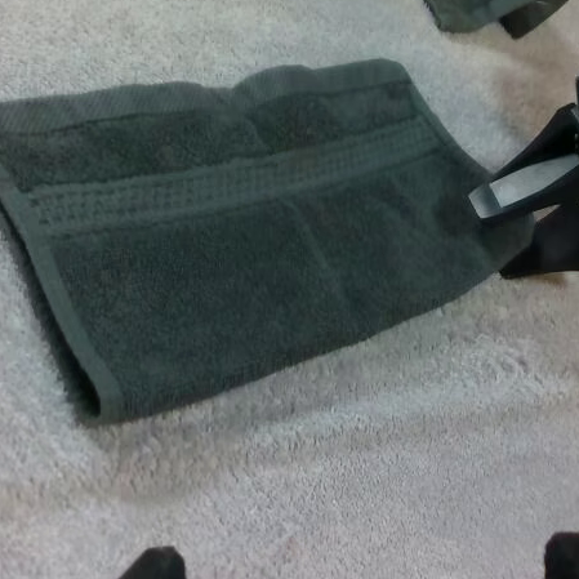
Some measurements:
**Question:** Is the breadth of the towel @ (x=218, y=237) smaller than 29 centimeters?
[A] No [B] Yes
**Answer:** [B] Yes

**Question:** Give the depth of the towel @ (x=218, y=237) relative to the camera.
[A] 21.4 centimeters [B] 34.3 centimeters
**Answer:** [B] 34.3 centimeters

